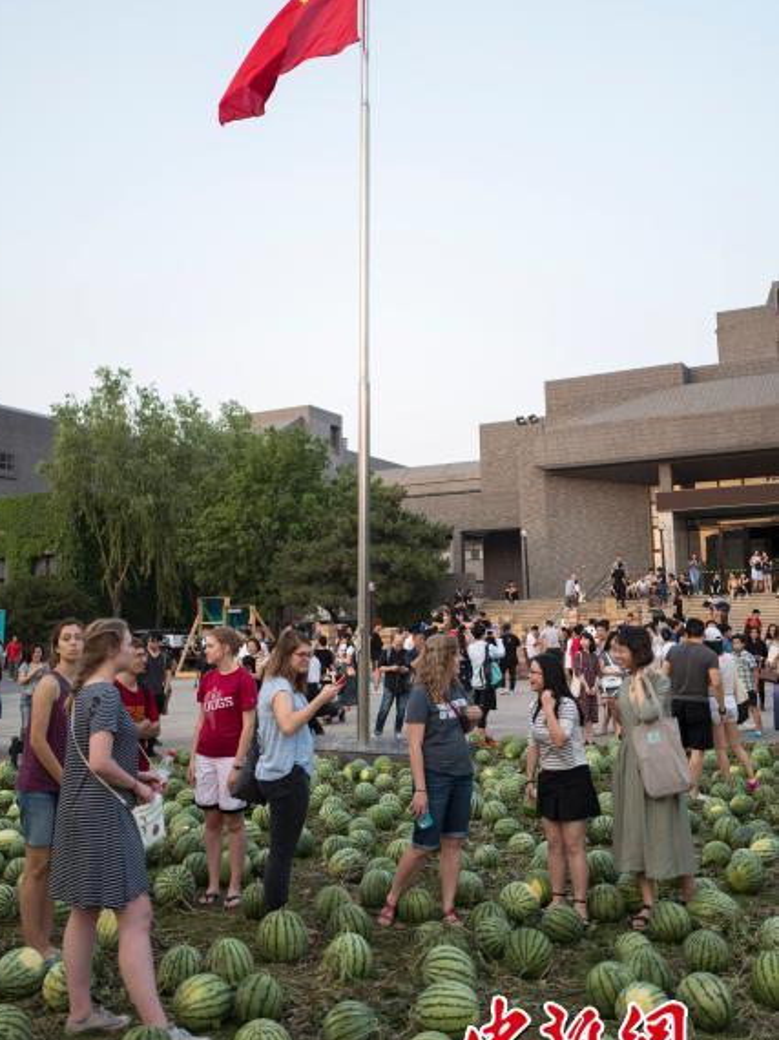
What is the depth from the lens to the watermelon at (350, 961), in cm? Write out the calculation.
Edges: (347, 931), (346, 983)
True size parallel to the image plane ~ 29.7 cm
Apparent size = sqrt((347 - 346)**2 + (983 - 931)**2) = 52 px
Focal length ~ 1040 px
Distance from the camera = focal length * true size / apparent size = 1040 * 29.7 / 52 = 594.0 cm
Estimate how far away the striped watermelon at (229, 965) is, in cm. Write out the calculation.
Edges: (211, 945), (251, 974)
True size parallel to the image plane ~ 26.8 cm
Apparent size = sqrt((251 - 211)**2 + (974 - 945)**2) = 49 px
Distance from the camera = focal length * true size / apparent size = 1040 * 26.8 / 49 = 568.8 cm
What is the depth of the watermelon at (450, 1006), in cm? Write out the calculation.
Edges: (412, 1011), (480, 1011)
True size parallel to the image plane ~ 33.0 cm
Apparent size = 480 - 412 = 68 px
Distance from the camera = focal length * true size / apparent size = 1040 * 33.0 / 68 = 504.7 cm
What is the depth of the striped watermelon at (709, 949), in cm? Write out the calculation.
Edges: (683, 952), (730, 952)
True size parallel to the image plane ~ 27.4 cm
Apparent size = 730 - 683 = 47 px
Distance from the camera = focal length * true size / apparent size = 1040 * 27.4 / 47 = 606.3 cm
